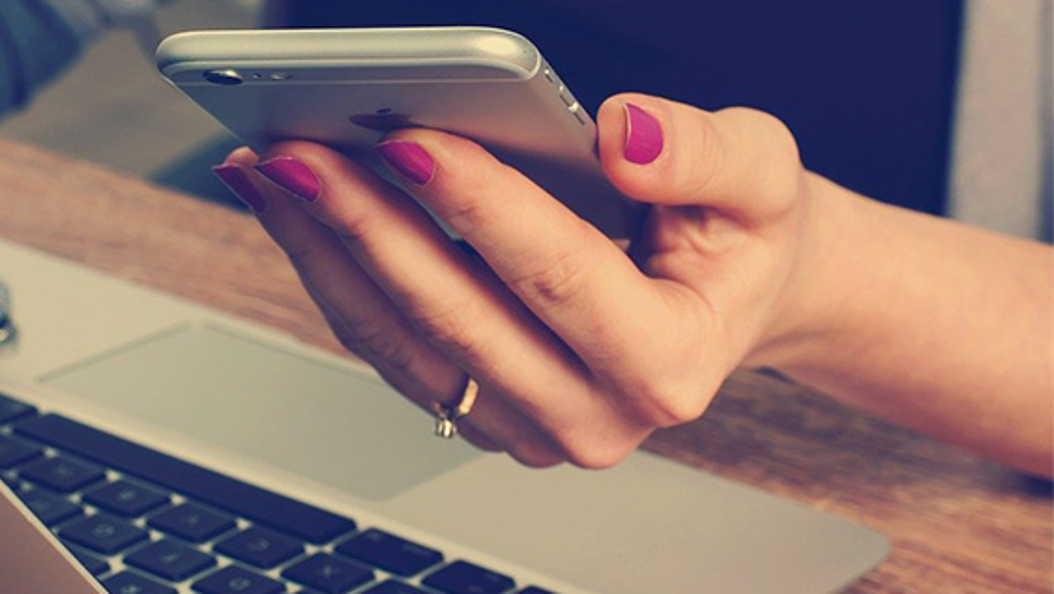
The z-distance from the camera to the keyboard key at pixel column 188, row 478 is 0.52 m.
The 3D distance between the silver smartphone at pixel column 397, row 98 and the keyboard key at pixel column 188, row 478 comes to 0.12 m.
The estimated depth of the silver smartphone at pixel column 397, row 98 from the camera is 0.44 m.
